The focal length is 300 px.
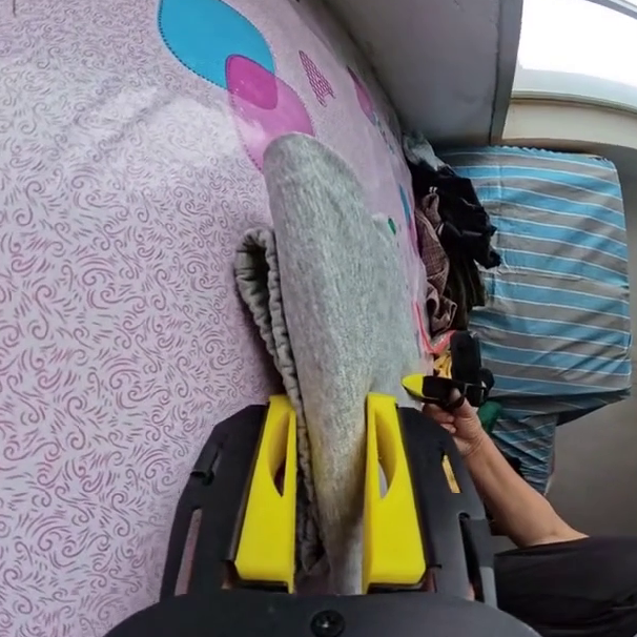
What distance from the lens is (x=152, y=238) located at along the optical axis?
103mm

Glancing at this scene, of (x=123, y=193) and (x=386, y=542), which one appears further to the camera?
(x=123, y=193)

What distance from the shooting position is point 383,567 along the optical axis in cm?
5.0

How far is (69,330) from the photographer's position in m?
0.07

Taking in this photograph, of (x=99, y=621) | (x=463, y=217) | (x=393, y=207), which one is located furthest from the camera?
(x=463, y=217)

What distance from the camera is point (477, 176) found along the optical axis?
1410mm

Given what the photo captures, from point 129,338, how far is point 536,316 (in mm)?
1724

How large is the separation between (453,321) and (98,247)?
125.9 centimetres

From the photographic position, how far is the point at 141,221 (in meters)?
0.10

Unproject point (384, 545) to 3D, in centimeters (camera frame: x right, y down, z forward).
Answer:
(1.7, 5.4, 5.6)

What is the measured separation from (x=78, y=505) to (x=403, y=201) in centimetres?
105.3

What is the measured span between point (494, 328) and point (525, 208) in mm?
671

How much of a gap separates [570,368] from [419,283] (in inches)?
42.12

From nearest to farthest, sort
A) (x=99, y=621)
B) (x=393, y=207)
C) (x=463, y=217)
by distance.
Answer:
1. (x=99, y=621)
2. (x=393, y=207)
3. (x=463, y=217)

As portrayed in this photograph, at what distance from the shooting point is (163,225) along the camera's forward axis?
0.11 m

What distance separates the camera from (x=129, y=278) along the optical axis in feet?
0.30

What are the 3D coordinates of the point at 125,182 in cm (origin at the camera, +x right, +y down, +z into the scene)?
(-6.9, -5.5, 9.3)

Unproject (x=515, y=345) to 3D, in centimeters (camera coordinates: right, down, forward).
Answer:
(105.6, 8.6, 139.4)

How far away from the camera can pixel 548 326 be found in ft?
4.26

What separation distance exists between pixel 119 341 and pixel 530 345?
1.74 meters

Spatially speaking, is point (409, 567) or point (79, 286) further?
point (79, 286)

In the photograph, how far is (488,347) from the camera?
57.89 inches
